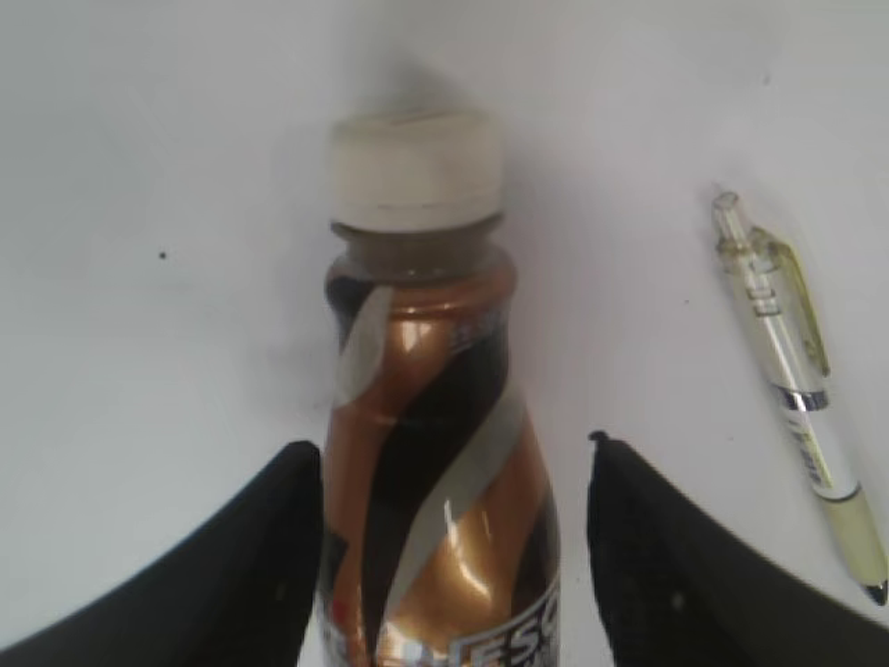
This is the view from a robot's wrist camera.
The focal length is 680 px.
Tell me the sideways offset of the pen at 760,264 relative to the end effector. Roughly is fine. 3 inches right
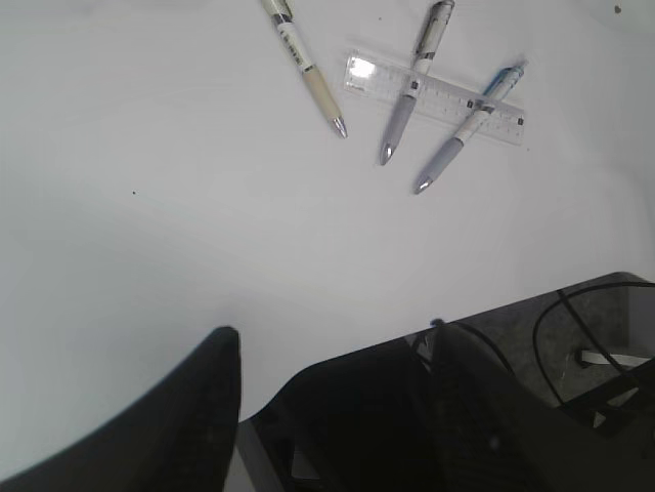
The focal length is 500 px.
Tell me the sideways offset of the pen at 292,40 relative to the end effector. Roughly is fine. 1 inch left
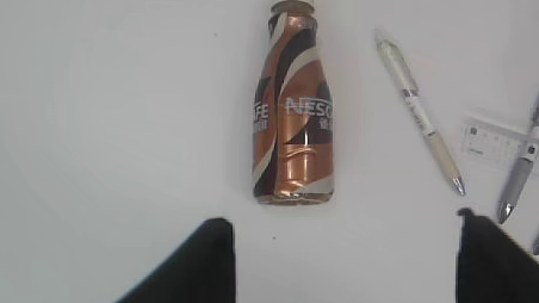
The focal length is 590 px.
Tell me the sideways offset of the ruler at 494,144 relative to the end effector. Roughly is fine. 5 inches right
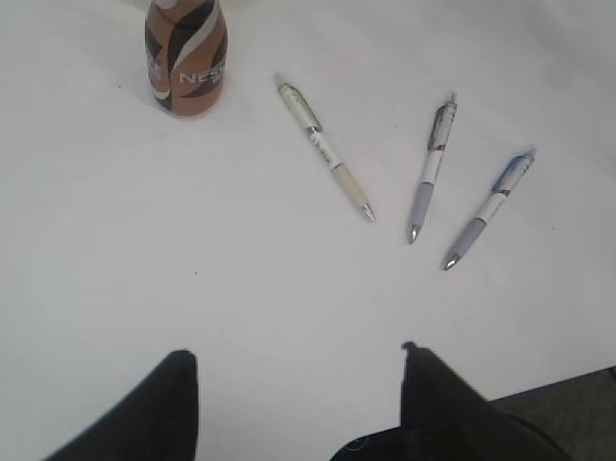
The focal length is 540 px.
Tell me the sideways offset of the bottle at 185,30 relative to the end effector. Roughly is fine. 3 inches left
